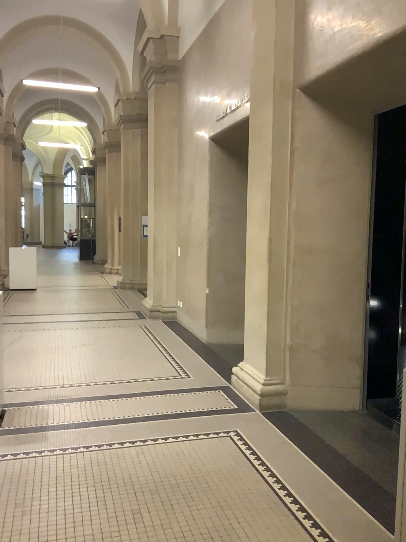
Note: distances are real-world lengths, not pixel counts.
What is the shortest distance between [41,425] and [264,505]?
1.91 metres

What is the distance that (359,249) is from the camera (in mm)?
4326

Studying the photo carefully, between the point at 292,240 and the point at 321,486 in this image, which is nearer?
the point at 321,486

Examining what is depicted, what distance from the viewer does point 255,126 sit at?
453 cm

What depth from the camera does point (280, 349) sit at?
174 inches

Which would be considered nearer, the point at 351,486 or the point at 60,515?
the point at 60,515

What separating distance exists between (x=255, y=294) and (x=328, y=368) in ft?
2.99

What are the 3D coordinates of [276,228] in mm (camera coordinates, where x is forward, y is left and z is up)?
(4372, -635, 368)

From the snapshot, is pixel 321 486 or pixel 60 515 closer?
pixel 60 515

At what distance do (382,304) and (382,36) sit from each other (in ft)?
7.45

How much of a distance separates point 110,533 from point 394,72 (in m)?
3.26

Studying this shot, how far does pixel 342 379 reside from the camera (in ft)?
14.5

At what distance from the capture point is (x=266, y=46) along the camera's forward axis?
14.4 ft

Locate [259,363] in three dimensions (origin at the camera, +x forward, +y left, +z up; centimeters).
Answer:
(464, -52, -85)

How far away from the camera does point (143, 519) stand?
8.92 ft

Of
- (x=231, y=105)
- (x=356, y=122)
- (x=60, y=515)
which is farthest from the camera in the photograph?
(x=231, y=105)

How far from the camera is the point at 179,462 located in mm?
3357

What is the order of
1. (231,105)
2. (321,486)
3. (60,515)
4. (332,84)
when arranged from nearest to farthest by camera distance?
(60,515) < (321,486) < (332,84) < (231,105)

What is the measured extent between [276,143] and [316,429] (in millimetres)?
2368

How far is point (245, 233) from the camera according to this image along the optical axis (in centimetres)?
484

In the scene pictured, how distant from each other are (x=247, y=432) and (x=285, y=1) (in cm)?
352

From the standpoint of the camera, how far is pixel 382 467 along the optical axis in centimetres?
335

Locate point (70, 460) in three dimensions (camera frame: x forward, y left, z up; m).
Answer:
(3.35, 0.87, -1.25)
